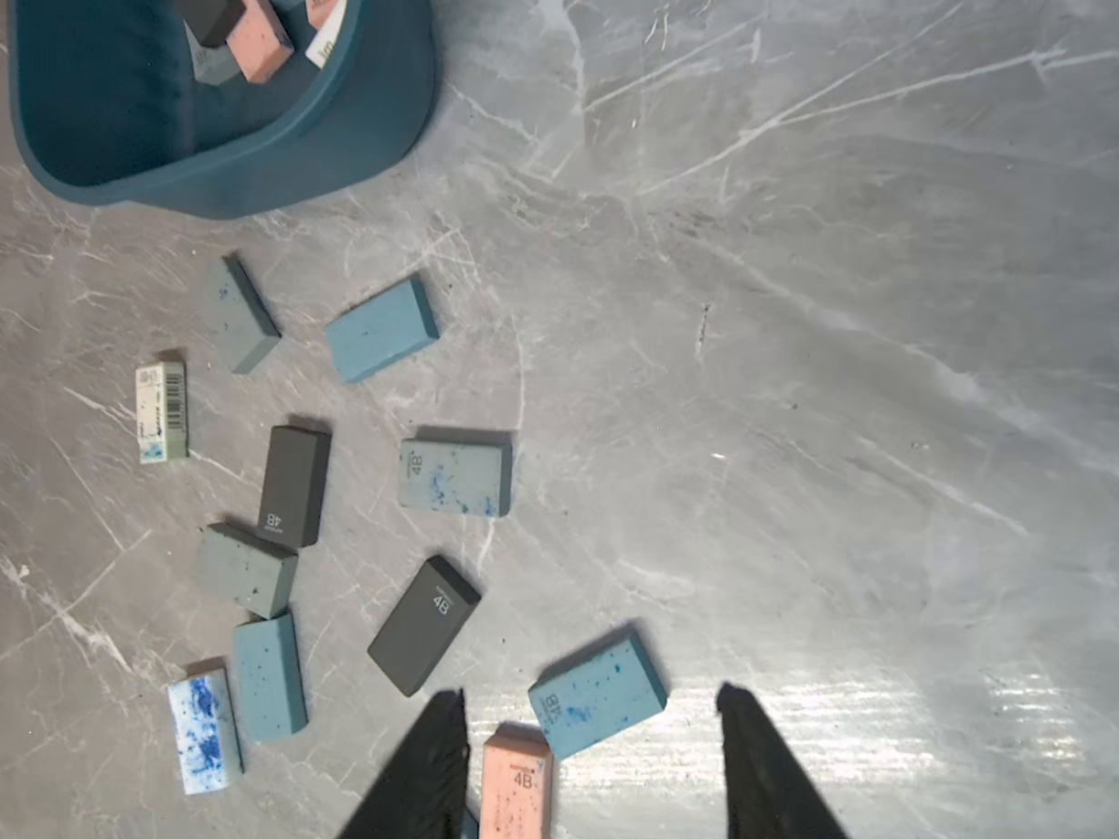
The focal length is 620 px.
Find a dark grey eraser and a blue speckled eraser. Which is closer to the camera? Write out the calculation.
Dark grey eraser: at (298, 450), depth: about 25.8 cm
Blue speckled eraser: at (603, 694), depth: about 21.4 cm
Compare the depths: 21.4 < 25.8
Closer: blue speckled eraser
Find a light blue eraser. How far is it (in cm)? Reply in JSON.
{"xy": [268, 674], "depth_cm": 25.7}
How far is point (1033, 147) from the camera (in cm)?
19.3
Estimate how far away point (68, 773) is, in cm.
30.1
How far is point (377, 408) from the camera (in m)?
0.260
